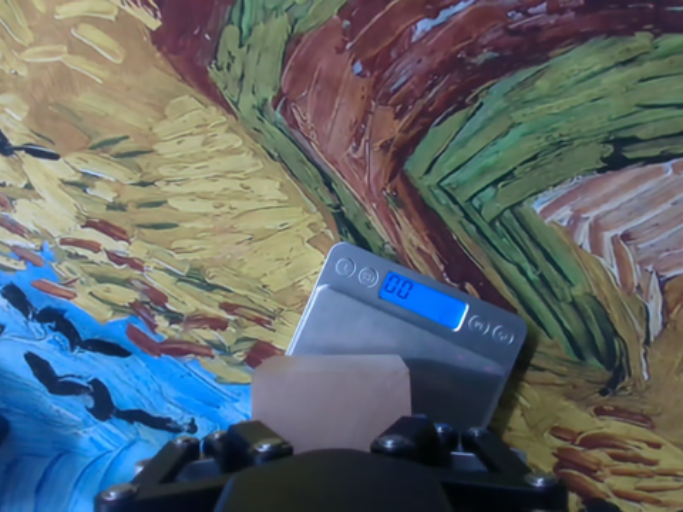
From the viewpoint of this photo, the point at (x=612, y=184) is 0.319 m away.
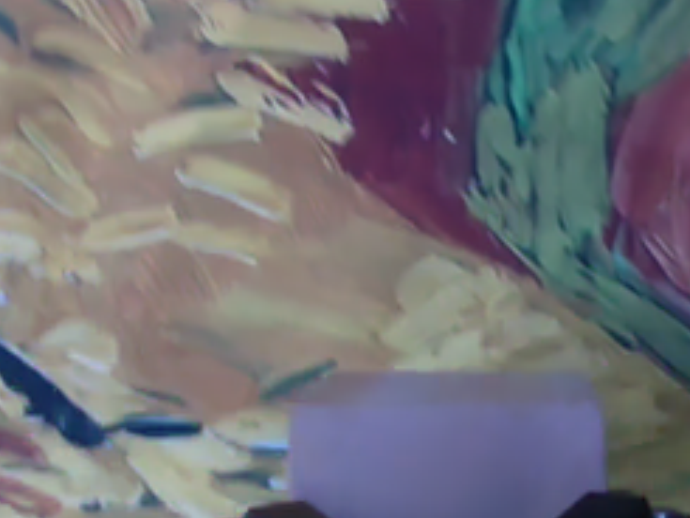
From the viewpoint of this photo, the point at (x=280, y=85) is 0.342 m away.
